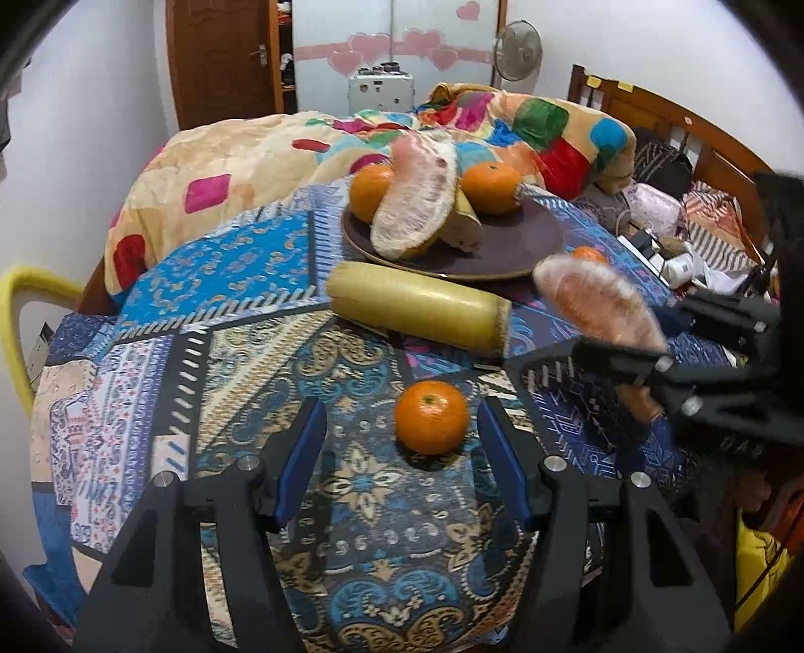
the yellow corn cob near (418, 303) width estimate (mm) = 36
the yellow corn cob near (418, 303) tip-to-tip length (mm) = 107
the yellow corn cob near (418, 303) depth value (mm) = 167
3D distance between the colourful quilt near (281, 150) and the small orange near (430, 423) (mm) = 586
